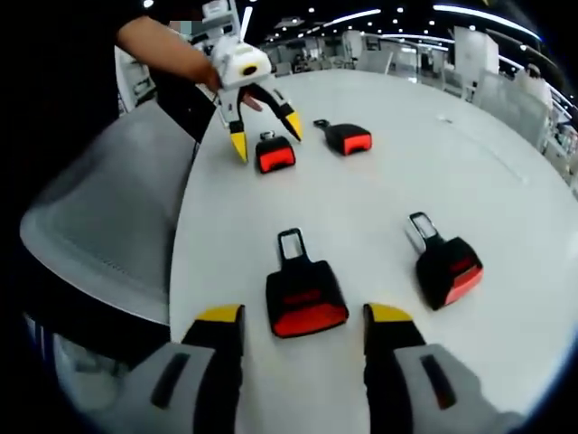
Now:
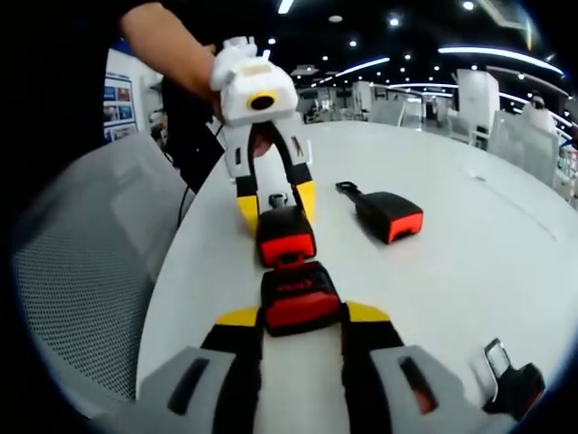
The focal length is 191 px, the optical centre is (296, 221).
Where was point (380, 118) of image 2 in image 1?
[369, 68]
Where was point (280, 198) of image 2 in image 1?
[268, 134]
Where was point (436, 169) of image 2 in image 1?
[407, 111]
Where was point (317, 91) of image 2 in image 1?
[304, 41]
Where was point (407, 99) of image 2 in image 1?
[401, 48]
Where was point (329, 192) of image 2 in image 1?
[309, 127]
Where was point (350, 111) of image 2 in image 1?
[340, 59]
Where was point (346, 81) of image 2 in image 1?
[335, 31]
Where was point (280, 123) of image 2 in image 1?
[263, 82]
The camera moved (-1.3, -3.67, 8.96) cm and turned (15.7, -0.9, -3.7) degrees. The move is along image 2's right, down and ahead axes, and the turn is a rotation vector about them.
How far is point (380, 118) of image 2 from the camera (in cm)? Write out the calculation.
Match in image 1: (369, 68)
Lens distortion: too large to triangulate
Depth ≈ 134.4 cm
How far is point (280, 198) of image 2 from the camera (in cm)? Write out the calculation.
Match in image 1: (268, 134)
Lens distortion: too large to triangulate
Depth ≈ 27.7 cm
